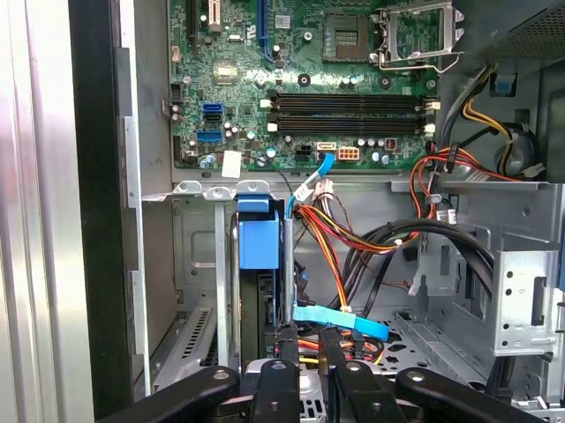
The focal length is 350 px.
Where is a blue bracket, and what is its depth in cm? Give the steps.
Pixel: (311, 313)
Opposite edges: (294, 310), (388, 331)
Apparent size = sqrt((388 - 294)^2 + (331 - 310)^2) = 96 px
True size: about 5.7 cm
Distance = focal length * true size / apparent size = 350 * 5.7 / 96 = 20.8 cm
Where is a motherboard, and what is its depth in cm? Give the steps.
Pixel: (277, 84)
Opposite edges: (170, 85), (436, 85)
Apparent size = 436 - 170 = 266 px
True size: about 24.4 cm
Distance = focal length * true size / apparent size = 350 * 24.4 / 266 = 32.1 cm
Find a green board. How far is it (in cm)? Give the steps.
Pixel: (228, 72)
Opposite edges: (171, 85), (435, 85)
Apparent size = 435 - 171 = 264 px
True size: about 24.2 cm
Distance = focal length * true size / apparent size = 350 * 24.2 / 264 = 32.1 cm
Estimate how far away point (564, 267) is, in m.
0.192
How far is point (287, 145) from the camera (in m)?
0.324
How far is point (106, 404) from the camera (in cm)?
17.6
